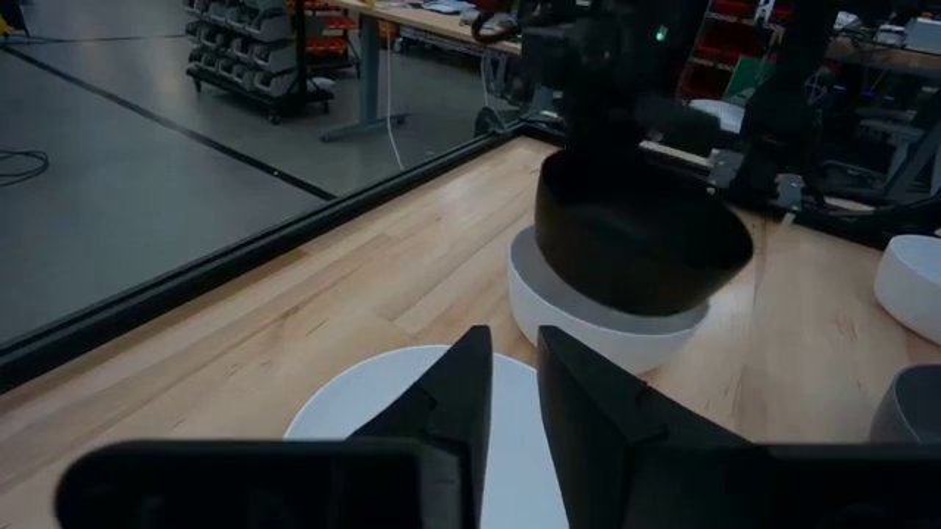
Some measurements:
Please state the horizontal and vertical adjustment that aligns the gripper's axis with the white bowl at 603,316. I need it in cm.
right by 7.8 centimetres / down by 8.7 centimetres

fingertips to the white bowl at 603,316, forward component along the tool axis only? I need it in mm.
201 millimetres

